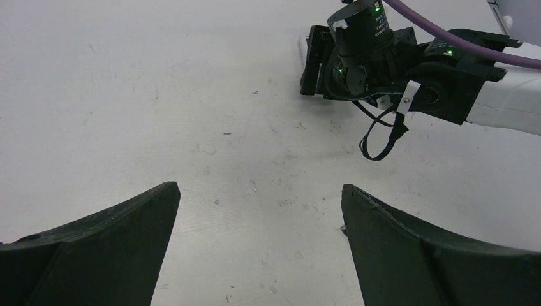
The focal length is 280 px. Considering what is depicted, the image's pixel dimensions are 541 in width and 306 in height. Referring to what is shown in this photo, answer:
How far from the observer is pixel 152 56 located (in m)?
0.459

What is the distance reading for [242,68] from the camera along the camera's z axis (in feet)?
1.600

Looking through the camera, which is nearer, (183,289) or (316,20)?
(183,289)

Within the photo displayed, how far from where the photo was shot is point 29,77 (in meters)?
0.406

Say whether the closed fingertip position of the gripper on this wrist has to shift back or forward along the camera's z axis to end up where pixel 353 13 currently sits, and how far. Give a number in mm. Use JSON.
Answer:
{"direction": "forward", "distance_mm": 119}

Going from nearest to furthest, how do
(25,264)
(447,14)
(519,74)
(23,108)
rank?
(25,264), (519,74), (23,108), (447,14)

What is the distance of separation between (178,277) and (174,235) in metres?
0.055

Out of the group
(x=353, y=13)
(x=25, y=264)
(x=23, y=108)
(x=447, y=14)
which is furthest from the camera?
(x=447, y=14)

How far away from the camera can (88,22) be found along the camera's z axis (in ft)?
1.493

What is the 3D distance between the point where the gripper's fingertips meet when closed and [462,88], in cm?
22.3

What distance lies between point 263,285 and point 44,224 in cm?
29.7

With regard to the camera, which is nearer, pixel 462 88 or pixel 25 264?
pixel 25 264

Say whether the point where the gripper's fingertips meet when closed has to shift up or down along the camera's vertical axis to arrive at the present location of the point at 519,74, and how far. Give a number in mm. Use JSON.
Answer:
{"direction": "up", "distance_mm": 84}

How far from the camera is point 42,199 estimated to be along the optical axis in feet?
1.177

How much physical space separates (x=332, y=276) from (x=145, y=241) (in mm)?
356

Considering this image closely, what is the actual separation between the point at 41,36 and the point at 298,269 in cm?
53.4

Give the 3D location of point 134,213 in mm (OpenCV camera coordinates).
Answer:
(-49, 21, 101)

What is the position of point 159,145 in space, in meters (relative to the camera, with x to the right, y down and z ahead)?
(-0.164, -0.017, 0.414)

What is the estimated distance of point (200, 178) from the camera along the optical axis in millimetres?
410

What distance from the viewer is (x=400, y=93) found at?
0.928 feet

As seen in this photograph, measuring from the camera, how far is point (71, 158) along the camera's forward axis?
38.2cm

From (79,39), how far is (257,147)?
33.7cm

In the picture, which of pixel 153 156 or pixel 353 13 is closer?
pixel 353 13

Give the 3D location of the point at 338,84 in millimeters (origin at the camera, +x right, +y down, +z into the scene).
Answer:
(97, -100, 384)

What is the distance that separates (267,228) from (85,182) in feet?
0.860

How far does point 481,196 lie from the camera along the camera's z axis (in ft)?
1.655

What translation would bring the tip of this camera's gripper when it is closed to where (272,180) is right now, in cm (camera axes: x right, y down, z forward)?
(1.1, 2.1, 28.3)
